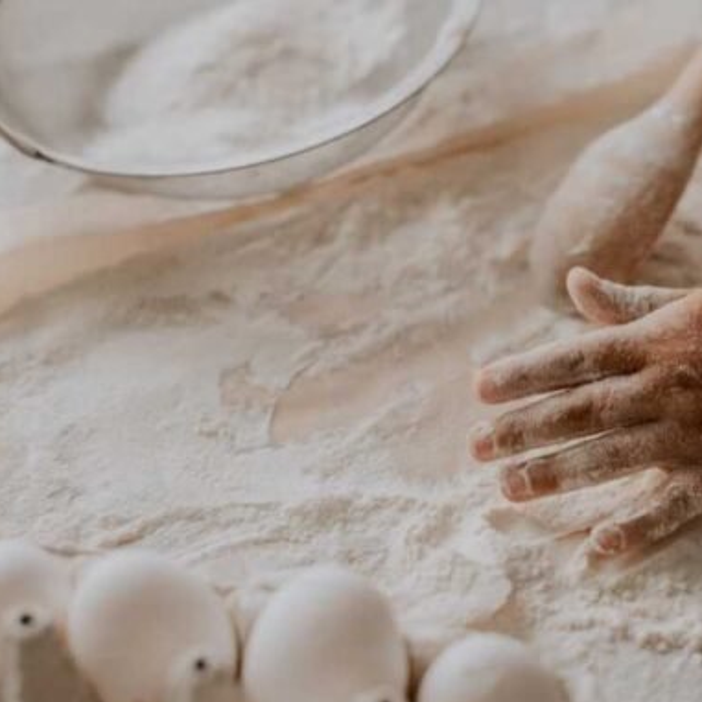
Side to side, the width of the white egg at (144, 631) is about 4.5 cm.
